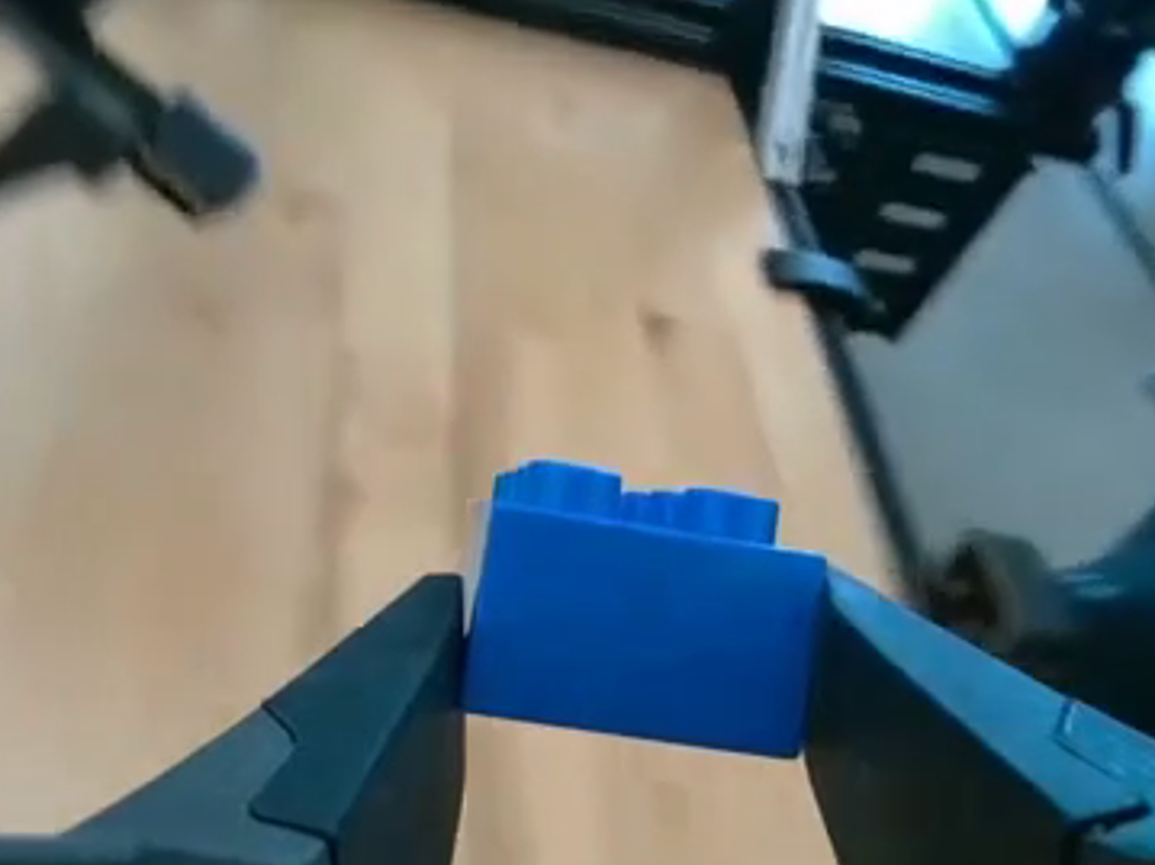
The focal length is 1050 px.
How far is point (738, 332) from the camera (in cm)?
50.1
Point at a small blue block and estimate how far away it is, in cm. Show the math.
Location: (641, 625)
Edge pixels: (628, 735), (663, 493)
Span in pixels = sqrt((663 - 628)**2 + (735 - 493)**2) = 245 px
Actual span ~ 2.4 cm
Depth = focal length * actual span / span in pixels = 1050 * 2.4 / 245 = 10.3 cm
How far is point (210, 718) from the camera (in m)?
0.309
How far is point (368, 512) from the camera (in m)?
0.373
